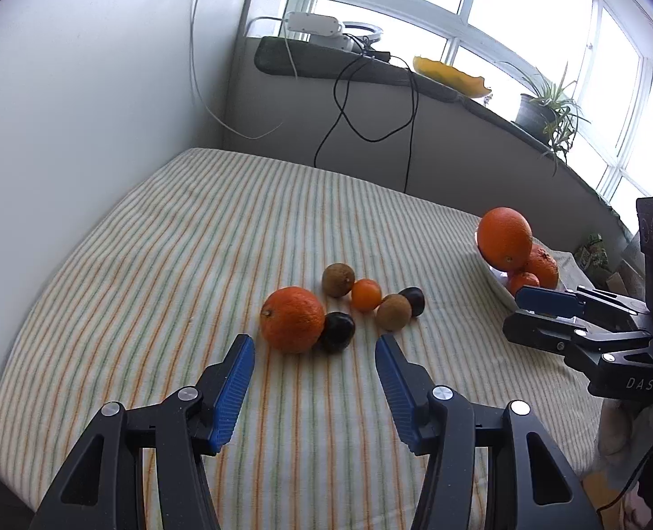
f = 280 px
[request] Distance from camera to point (x=466, y=246): does it exceed 20 cm?
[reply] yes
[request] Could you estimate how far point (x=414, y=282) is from the camera? Report lengths in centimeters. Round it.
[reply] 25 cm
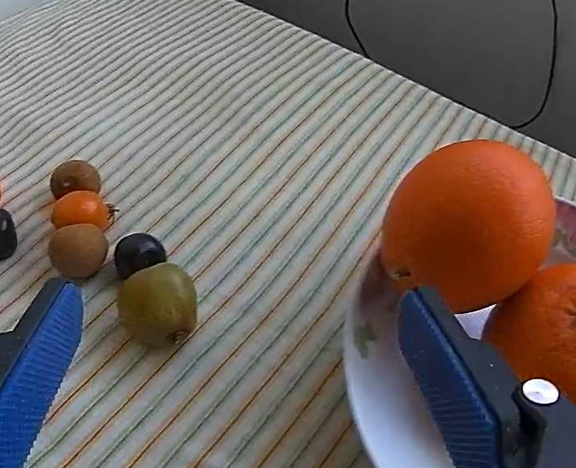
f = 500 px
[request] Distance from camera to point (x=297, y=379): does it exceed 40 cm?
[reply] no
[request] Could you estimate how far point (x=440, y=155) is from the camera? Report lengths in centimeters. Round it.
[reply] 18 cm
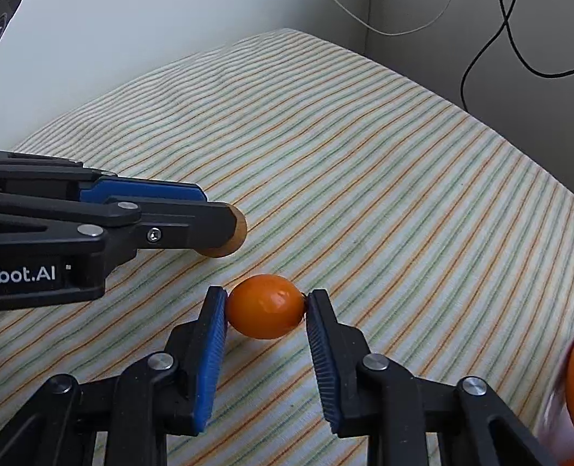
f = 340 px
[request] Distance from camera to point (x=392, y=451): does it exceed 3 cm?
[reply] yes
[request] Could you estimate how far point (x=262, y=50) is from the camera? Report lengths in centimeters. Round it.
[reply] 30 cm
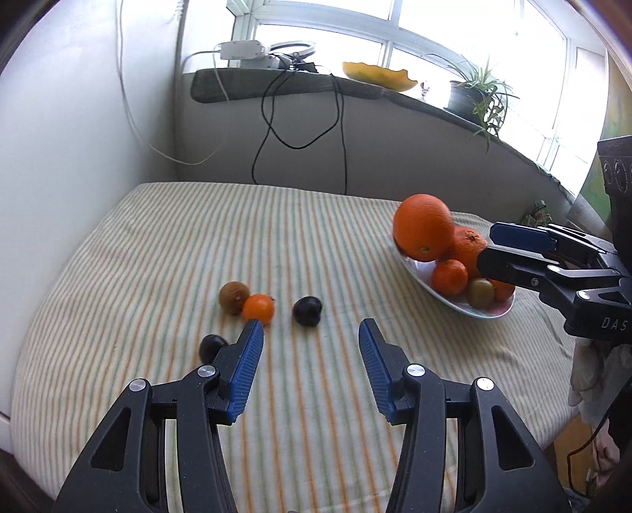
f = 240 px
[request] Distance from camera to point (x=181, y=146): does it exceed 100 cm?
[reply] no
[request] Could you estimate how far point (x=459, y=169) is from the camera? Report lengths in centimeters. Round it.
[reply] 54 cm
